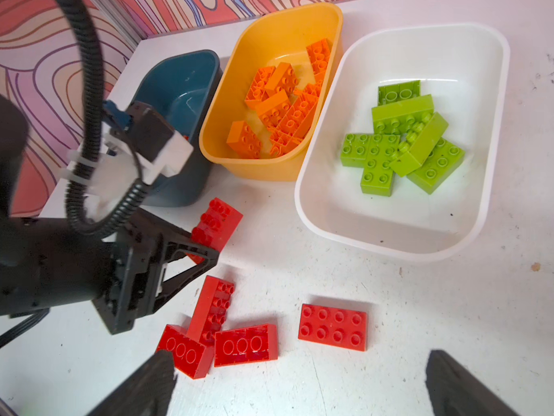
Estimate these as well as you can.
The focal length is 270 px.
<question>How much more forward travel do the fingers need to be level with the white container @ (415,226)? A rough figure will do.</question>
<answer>About 18 cm.</answer>
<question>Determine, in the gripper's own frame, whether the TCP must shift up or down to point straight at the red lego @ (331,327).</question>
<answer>Down.</answer>
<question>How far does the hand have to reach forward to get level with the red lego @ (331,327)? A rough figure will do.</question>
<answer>About 12 cm.</answer>
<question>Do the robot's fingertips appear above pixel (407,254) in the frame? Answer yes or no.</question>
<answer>No.</answer>
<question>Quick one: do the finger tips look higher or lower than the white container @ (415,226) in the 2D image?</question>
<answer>Lower.</answer>
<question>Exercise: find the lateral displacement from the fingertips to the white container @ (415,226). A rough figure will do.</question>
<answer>Right by 13 cm.</answer>
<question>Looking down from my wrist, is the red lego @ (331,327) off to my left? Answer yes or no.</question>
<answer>No.</answer>
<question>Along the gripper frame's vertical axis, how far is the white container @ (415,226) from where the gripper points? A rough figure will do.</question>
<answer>Down by 5 cm.</answer>
